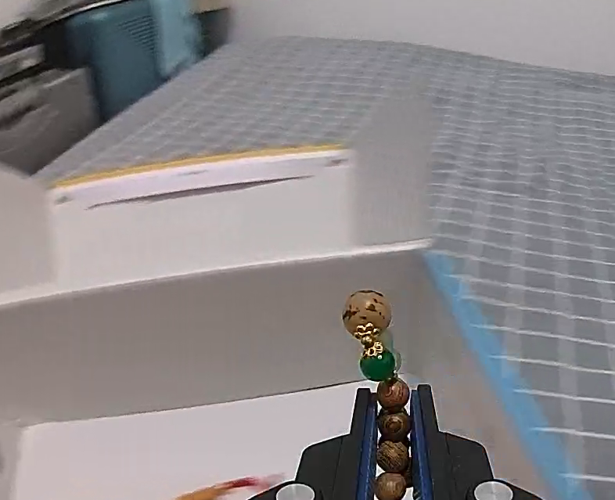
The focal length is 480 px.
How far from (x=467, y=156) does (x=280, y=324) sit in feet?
1.769

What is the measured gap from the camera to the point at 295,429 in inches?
12.78

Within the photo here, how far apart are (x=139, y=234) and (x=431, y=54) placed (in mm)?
901

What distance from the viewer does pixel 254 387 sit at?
1.120 feet

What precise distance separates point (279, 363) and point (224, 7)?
1.188 meters

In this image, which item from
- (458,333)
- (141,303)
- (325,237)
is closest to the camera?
(458,333)

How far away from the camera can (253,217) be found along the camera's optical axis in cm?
51.2

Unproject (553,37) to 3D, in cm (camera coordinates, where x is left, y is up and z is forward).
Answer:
(-58.7, 55.0, 100.9)

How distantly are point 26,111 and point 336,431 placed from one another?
85.6cm

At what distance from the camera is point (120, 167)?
0.765 m

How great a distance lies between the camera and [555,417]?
1.016 feet

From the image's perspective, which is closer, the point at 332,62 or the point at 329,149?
the point at 329,149

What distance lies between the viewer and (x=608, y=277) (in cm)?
46.0

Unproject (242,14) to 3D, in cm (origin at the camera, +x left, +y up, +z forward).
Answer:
(21.2, 68.2, 127.9)

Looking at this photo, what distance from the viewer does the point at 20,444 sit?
0.312m

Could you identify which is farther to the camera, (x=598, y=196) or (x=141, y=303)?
(x=598, y=196)

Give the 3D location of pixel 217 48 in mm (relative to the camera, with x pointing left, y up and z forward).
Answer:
(265, 557, 1248)

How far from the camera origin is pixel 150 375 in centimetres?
31.9

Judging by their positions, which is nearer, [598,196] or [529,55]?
[598,196]

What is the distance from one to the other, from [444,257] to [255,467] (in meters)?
0.306

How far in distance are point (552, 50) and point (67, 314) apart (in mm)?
1194

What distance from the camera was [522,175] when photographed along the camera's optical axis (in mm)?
681

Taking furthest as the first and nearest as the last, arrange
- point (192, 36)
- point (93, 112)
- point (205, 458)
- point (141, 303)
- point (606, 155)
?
point (192, 36) → point (93, 112) → point (606, 155) → point (205, 458) → point (141, 303)
